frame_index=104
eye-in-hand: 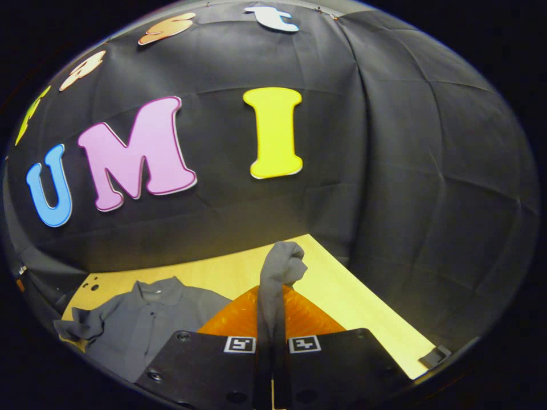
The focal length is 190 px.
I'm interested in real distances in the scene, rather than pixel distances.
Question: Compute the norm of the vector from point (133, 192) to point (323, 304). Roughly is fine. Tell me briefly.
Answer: They're about 24 inches apart.

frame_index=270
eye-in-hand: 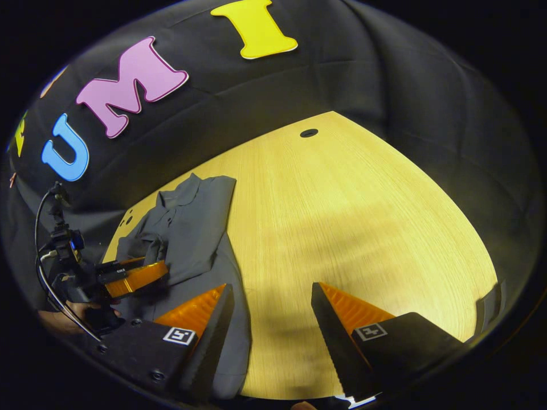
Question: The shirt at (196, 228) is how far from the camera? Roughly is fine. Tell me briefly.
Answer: Depth: 14 inches.

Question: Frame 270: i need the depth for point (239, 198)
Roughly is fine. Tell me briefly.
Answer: The camera is 16 inches from point (239, 198).

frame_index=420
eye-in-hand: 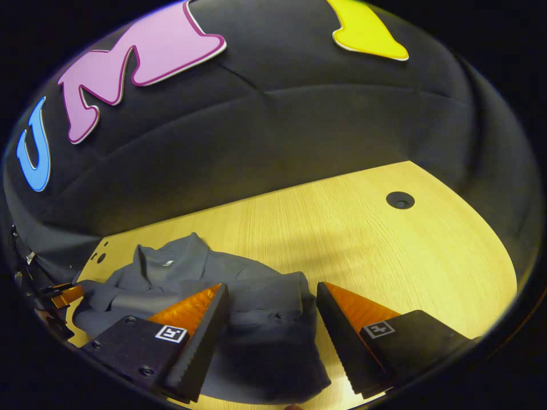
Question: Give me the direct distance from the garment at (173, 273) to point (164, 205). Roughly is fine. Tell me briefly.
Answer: It's about 8 inches.

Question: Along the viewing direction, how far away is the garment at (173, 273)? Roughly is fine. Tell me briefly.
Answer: About 10 inches.

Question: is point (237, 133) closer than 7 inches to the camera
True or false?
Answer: false

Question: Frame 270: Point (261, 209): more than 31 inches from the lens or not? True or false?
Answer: false

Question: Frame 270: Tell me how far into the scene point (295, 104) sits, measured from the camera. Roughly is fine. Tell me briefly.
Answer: Roughly 20 inches.

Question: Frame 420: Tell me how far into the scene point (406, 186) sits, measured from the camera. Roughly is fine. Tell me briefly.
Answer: 12 inches.

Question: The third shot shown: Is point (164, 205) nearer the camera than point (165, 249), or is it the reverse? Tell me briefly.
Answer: That's point (165, 249).

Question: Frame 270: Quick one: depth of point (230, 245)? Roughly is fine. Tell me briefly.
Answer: About 12 inches.

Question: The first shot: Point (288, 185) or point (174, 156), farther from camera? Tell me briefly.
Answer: Point (288, 185) is farther.

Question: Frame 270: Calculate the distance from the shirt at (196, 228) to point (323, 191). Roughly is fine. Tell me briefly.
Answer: That's roughly 10 inches.

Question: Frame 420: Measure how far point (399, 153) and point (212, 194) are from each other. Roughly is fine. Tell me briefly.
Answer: It comes to 18 inches.

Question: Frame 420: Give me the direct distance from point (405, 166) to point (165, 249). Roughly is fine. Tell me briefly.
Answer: Close to 23 inches.

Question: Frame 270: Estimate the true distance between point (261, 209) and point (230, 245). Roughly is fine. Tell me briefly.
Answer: Straight line: 4 inches.

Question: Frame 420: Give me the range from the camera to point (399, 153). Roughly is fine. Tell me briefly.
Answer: It's roughly 14 inches from the lens.

